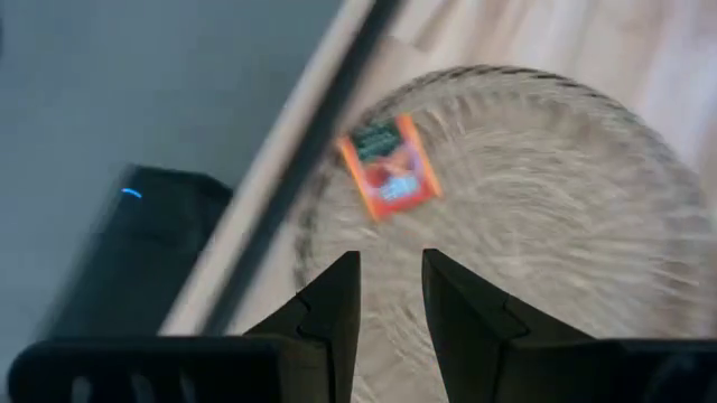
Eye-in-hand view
(1) How much distance separates the camera from point (641, 324)?
a: 0.309 metres b: 0.571 metres c: 0.167 metres d: 0.090 metres
Solution: a
(2) Guess how far point (638, 357) is from the lens.
a: 0.020 metres b: 0.035 metres c: 0.062 metres d: 0.109 metres
Solution: b
(3) Find which of point (690, 61) and point (376, 170) lies farther from the camera.
a: point (690, 61) b: point (376, 170)
Solution: a
(4) What's the depth of point (592, 270) in this frame?
a: 0.648 metres b: 0.313 metres c: 0.151 metres d: 1.341 metres
Solution: b
(5) I want to know how far point (394, 206) is from the camera.
a: 0.307 metres b: 0.041 metres c: 0.080 metres d: 0.157 metres
Solution: a
(6) Where along the depth axis is point (335, 139), counting from the camera?
a: 0.560 metres b: 0.185 metres c: 0.976 metres d: 0.322 metres
Solution: d
